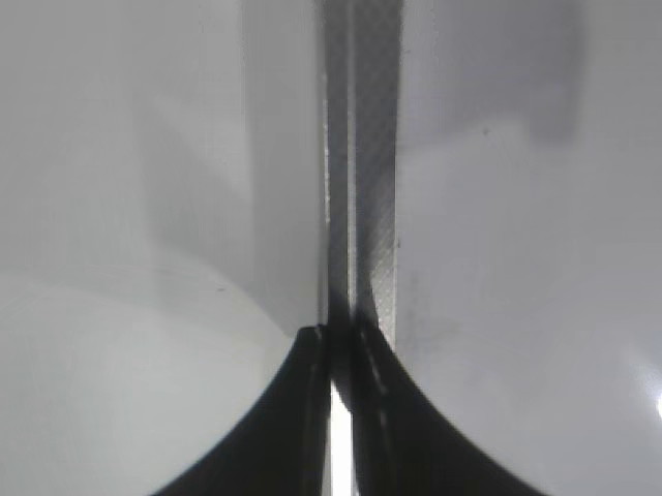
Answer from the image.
I want to know how far pixel (444, 54) is from the camera. (in cm) Roughly is fine. Say it as you would aloud.
twelve centimetres
What's the distance between pixel (306, 324) and pixel (655, 318)? (in cm) Roughly is fine. Say it as you would aloud.
ten centimetres
From the viewpoint of this shot, is pixel (306, 324) under 20 centimetres away?
yes
If I'm looking through this camera, how far away is pixel (168, 164)? (in cm) Roughly is fine. Say it as you would aloud.
twelve centimetres
Would you say pixel (175, 69) or pixel (655, 318) is farther from the camera?
pixel (655, 318)
Checking: how far is pixel (219, 162) from my camera right now? (in cm) Roughly is fine. Say it as you would aloud.
thirteen centimetres
